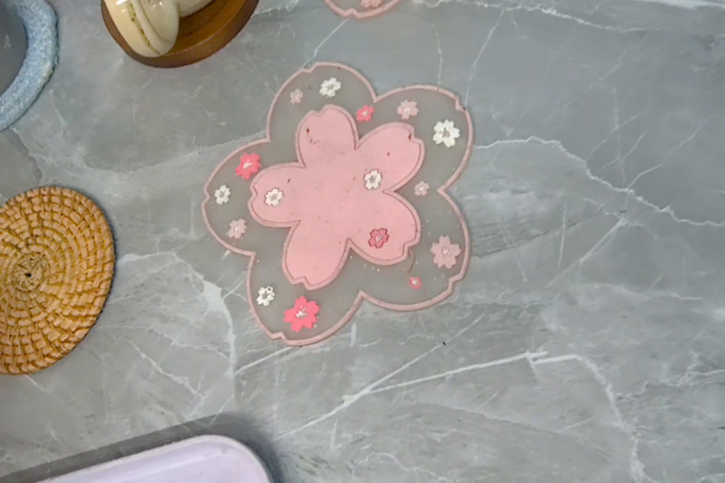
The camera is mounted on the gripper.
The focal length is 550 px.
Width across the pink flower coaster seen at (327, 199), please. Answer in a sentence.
In reality, the pink flower coaster seen at (327, 199) is 14.6 cm wide.
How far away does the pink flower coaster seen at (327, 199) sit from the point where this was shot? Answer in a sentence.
Looking through the camera, the pink flower coaster seen at (327, 199) is about 30.3 cm away.
